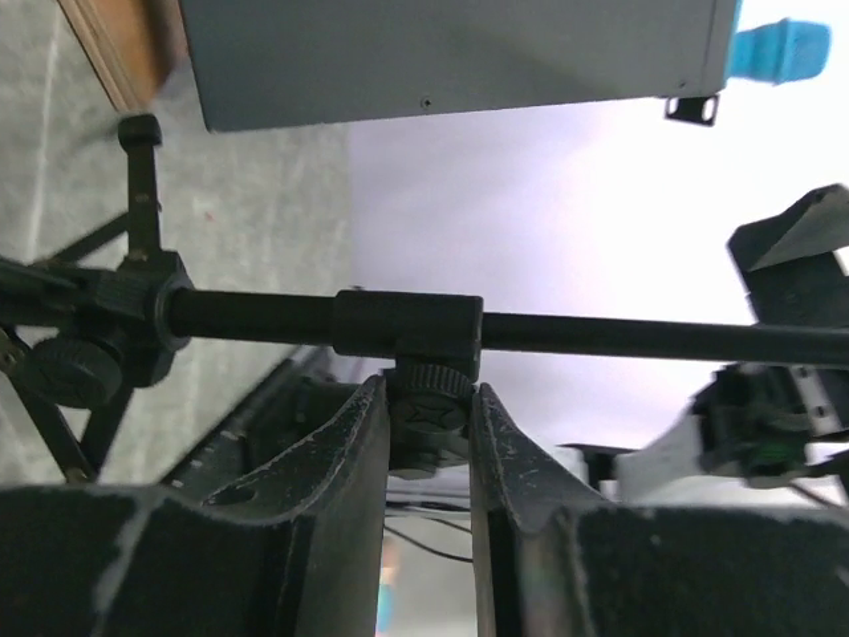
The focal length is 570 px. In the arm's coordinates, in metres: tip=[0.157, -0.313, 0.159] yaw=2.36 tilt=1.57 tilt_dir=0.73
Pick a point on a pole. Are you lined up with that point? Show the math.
Pole: pixel (638, 339)
Going straight down, the gripper lands at: (432, 389)
Gap right in the picture: about 0.009 m
Gap up in the picture: about -0.011 m, after correcting for the viewing angle (in raw pixels, the point is above the landing spot)
Picture right, in the arm's axes = (cos(yaw), sin(yaw)) = (cos(2.36), sin(2.36)) = (-0.710, 0.704)
Picture up, in the arm's axes = (-sin(yaw), cos(yaw)) = (-0.704, -0.710)
Move = gap right * picture right + gap up * picture up = 0.009 * (-0.710, 0.704) + (-0.011) * (-0.704, -0.710) = (0.001, 0.014) m
Goal = tip + move = (0.157, -0.313) + (0.001, 0.014) = (0.158, -0.299) m
Distance to move = sqrt(0.001^2 + 0.014^2) = 0.014 m
Lined up (within 0.02 m)? 0.014 < 0.02, so yes
